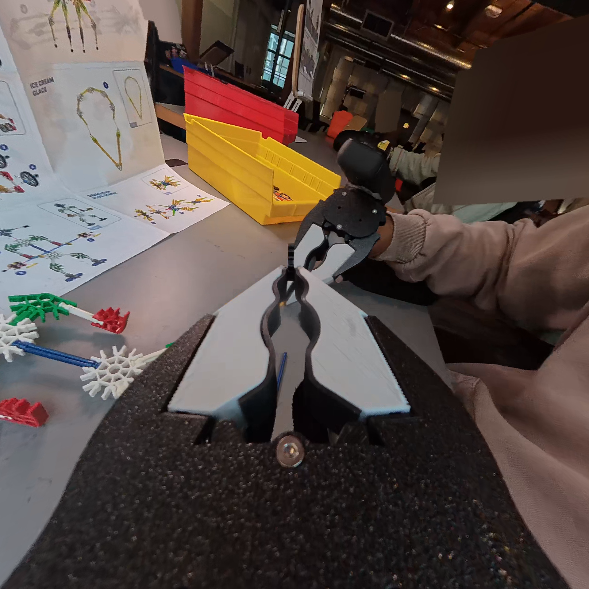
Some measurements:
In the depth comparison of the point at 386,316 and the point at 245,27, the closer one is the point at 386,316.
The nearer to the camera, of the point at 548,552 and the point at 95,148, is the point at 548,552.
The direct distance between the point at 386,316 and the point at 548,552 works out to 24.8 cm.
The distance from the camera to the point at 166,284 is 27.3 cm.
